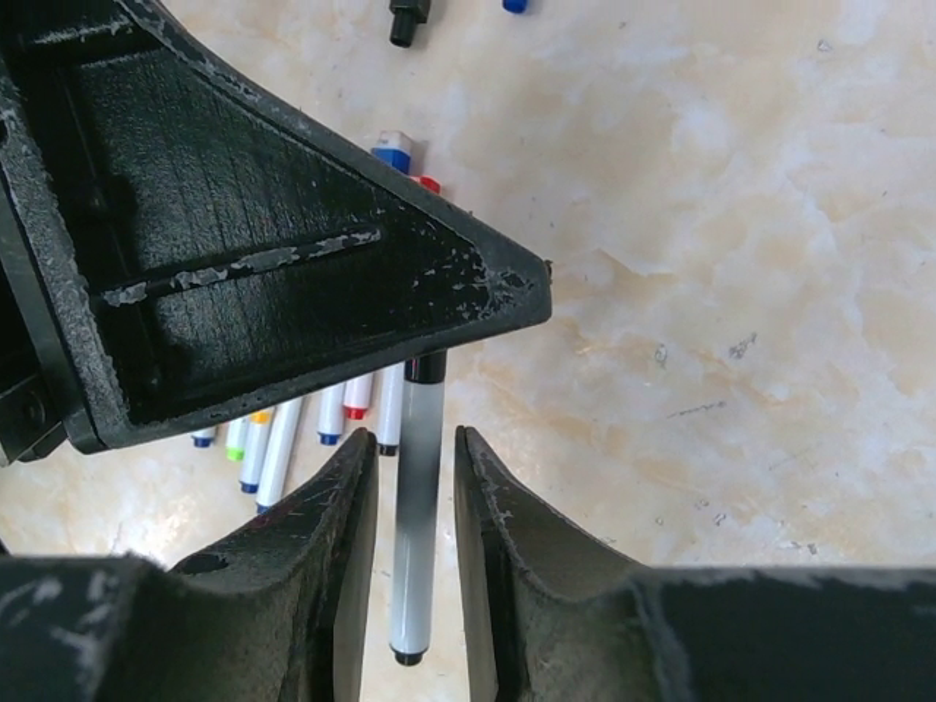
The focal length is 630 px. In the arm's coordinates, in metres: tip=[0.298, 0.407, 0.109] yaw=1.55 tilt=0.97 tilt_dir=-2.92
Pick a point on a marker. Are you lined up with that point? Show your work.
Marker: at (275, 467)
Spot straight below the gripper: (416, 442)
Offset right in the image ≈ -0.096 m
Offset up in the image ≈ -0.019 m
Image right, in the arm's axes = (cos(yaw), sin(yaw)) = (cos(1.55), sin(1.55)) = (0.021, 1.000)
Image up, in the arm's axes = (-sin(yaw), cos(yaw)) = (-1.000, 0.021)
Move = offset right × image right + offset up × image up = -0.096 × (0.021, 1.000) + (-0.019) × (-1.000, 0.021) = (0.017, -0.096) m
Goal = tip + move = (0.298, 0.407) + (0.017, -0.096) = (0.315, 0.311) m
Length of the move = √(0.017² + (-0.096)²) = 0.097 m
Lined up (within 0.02 m)? 0.097 ≥ 0.02, so no
